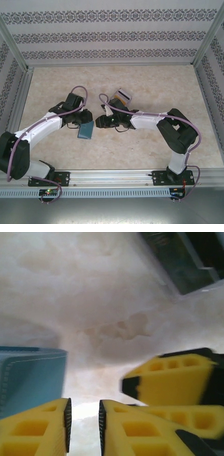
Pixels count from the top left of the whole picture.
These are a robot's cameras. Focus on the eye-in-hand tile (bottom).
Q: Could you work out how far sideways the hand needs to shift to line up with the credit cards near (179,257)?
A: 9.0cm right
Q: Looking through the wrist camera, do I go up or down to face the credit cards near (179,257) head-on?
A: up
